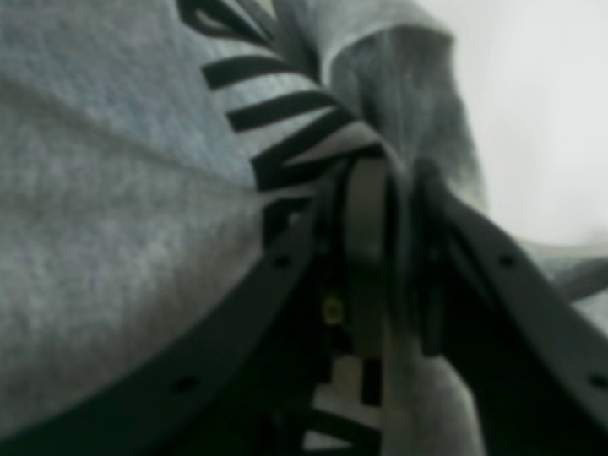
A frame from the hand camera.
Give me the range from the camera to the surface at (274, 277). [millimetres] 84 mm
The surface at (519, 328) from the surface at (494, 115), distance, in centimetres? 15.9 cm
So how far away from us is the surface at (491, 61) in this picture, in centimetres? 20.1 cm
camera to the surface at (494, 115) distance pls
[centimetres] 19.7 cm
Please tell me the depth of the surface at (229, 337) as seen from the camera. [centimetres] 7.1 cm
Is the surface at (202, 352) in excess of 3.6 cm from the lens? yes
